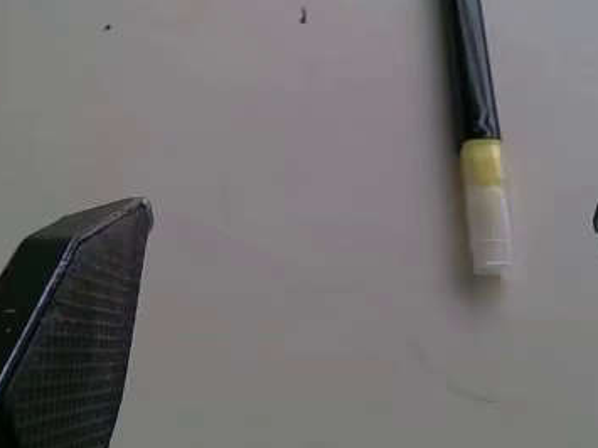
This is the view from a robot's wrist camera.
Please report the distance between the lens and the marker at column 470, row 83. Measure in mm. 191 millimetres or so.
Please report the distance between the lens and point column 332, row 147. Measure in mm. 188 millimetres or so.
Please report the distance between the lens and point column 477, row 245. Measure in mm. 176 millimetres or so.
Please report the distance between the lens and point column 69, row 389. Measure in mm. 70 millimetres or so.
